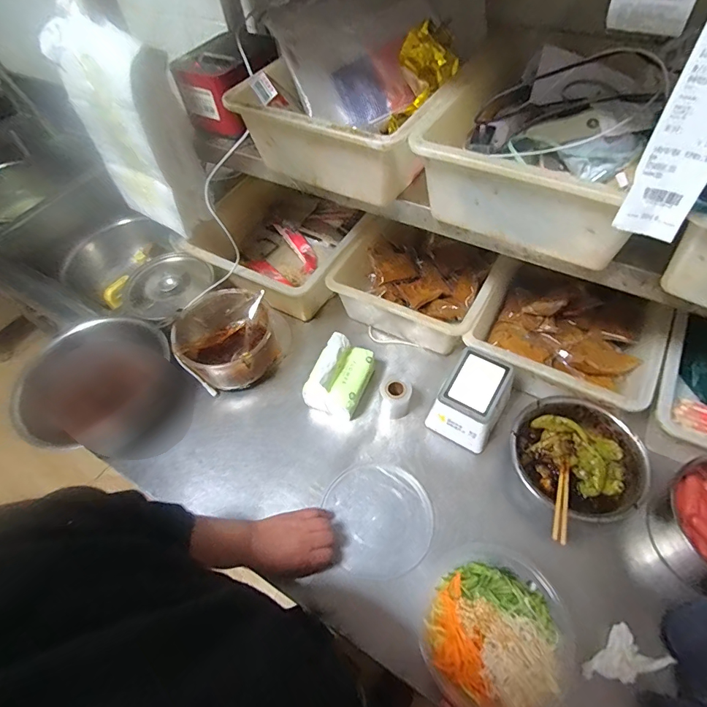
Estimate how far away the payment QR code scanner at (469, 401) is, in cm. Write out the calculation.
Edge pixels: (492, 358), (451, 441)
Physical size ≈ 14.9 cm
Apparent size = √((492 − 451)² + (441 − 358)²) = 93 px
Focal length ≈ 420 px
Distance = focal length × physical size ÷ apparent size = 420 × 14.9 ÷ 93 = 67.3 cm
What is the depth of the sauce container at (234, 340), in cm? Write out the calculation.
Edge pixels: (171, 345), (284, 345)
Physical size ≈ 21.0 cm
Apparent size = 284 − 171 = 113 px
Distance = focal length × physical size ÷ apparent size = 420 × 21.0 ÷ 113 = 78.1 cm
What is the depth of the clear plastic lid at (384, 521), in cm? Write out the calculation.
Edge pixels: (376, 465), (376, 580)
Physical size ≈ 17.5 cm
Apparent size = 580 − 465 = 115 px
Distance = focal length × physical size ÷ apparent size = 420 × 17.5 ÷ 115 = 63.9 cm
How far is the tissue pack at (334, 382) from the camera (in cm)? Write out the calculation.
Edge pixels: (346, 337), (311, 408)
Physical size ≈ 13.7 cm
Apparent size = √((346 − 311)² + (408 − 337)²) = 79 px
Distance = focal length × physical size ÷ apparent size = 420 × 13.7 ÷ 79 = 72.8 cm
